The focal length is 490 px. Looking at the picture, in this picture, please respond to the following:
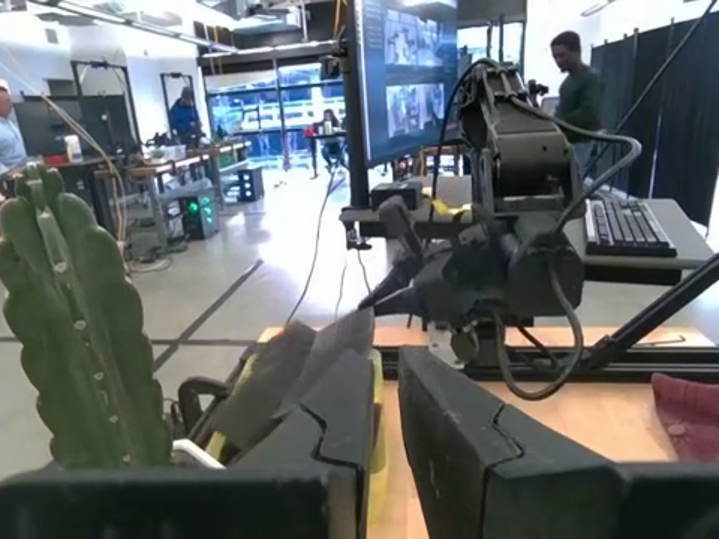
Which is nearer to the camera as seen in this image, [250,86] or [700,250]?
[700,250]

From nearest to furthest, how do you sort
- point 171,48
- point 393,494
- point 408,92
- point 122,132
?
point 393,494, point 408,92, point 122,132, point 171,48

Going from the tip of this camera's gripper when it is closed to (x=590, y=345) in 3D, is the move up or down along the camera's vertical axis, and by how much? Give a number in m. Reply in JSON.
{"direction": "down", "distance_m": 0.095}

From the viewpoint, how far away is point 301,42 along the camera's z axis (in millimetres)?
5494

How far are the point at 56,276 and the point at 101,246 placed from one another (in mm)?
30

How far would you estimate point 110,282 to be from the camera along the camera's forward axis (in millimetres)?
267

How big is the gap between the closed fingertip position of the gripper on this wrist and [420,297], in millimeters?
356

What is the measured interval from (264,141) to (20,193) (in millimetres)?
5592

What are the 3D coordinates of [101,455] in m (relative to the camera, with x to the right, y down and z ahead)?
(-0.153, 0.111, 0.277)

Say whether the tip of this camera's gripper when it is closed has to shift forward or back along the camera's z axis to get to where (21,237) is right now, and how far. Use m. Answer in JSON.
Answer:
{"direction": "forward", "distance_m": 0.127}

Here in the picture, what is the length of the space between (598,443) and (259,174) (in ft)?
17.924

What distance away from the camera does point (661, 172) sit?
148.10 inches

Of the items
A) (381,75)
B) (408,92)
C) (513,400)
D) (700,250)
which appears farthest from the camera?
(408,92)

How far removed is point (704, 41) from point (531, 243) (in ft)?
13.498

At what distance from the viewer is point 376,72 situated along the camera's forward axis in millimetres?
1091

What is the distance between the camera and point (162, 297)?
3.515 m

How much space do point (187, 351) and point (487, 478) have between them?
2836mm

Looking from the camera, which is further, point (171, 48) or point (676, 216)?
point (171, 48)

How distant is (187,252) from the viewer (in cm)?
462.4

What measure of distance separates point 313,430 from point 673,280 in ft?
3.537

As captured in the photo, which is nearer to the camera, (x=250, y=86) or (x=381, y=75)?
(x=381, y=75)

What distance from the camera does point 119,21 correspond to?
16.587 feet

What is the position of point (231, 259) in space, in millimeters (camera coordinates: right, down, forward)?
(-1156, -88, 4311)

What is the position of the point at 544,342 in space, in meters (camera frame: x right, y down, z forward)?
(0.296, 0.117, 0.793)

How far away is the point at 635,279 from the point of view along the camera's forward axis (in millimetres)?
976

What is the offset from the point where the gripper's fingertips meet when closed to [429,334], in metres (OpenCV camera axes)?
(0.110, 0.089, 0.706)

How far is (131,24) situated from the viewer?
200.92 inches
